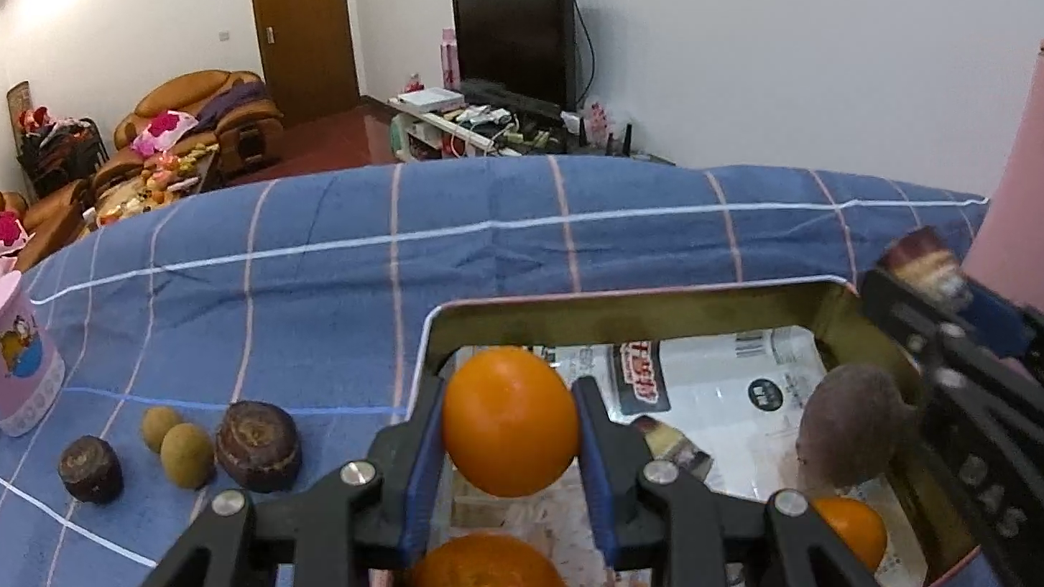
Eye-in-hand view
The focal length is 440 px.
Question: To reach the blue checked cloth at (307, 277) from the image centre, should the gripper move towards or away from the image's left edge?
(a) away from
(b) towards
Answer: b

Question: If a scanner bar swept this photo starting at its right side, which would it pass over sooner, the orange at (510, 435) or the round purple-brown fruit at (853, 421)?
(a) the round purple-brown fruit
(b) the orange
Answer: a

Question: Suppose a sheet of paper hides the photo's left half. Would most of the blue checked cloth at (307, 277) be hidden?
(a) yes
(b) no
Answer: a

